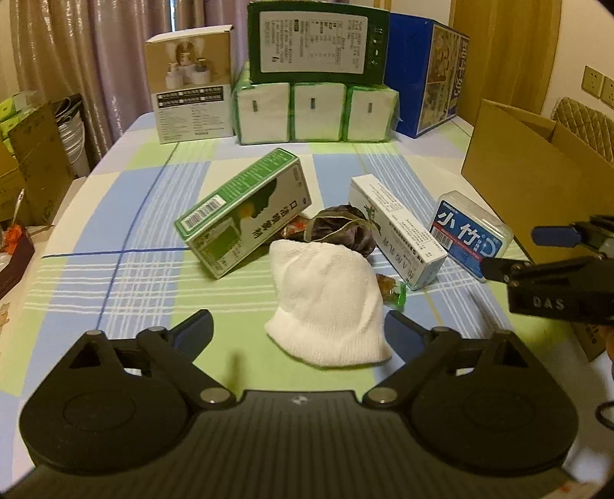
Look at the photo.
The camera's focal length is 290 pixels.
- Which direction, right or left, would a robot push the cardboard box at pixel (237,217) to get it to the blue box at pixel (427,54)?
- right
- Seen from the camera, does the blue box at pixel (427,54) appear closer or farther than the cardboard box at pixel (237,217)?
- farther
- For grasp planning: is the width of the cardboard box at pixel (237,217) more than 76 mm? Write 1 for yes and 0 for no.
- 0
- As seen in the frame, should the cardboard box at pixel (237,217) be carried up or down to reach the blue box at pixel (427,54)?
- up
